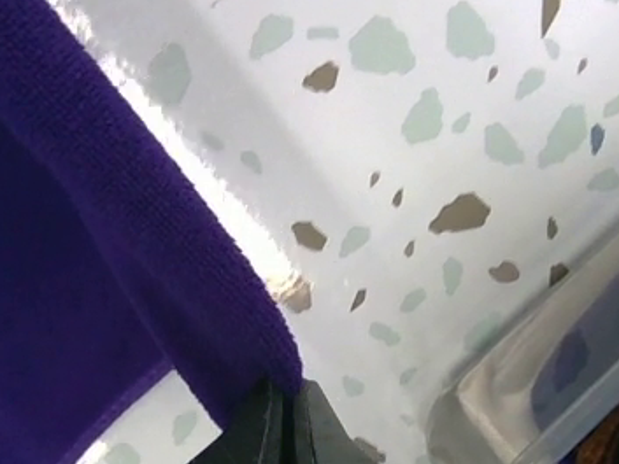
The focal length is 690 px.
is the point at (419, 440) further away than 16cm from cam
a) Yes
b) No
a) Yes
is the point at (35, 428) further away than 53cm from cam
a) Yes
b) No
b) No
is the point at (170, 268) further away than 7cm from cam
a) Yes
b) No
a) Yes
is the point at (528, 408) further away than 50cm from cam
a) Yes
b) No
b) No
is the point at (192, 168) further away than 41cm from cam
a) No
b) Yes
a) No
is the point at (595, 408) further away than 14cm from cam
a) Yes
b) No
a) Yes
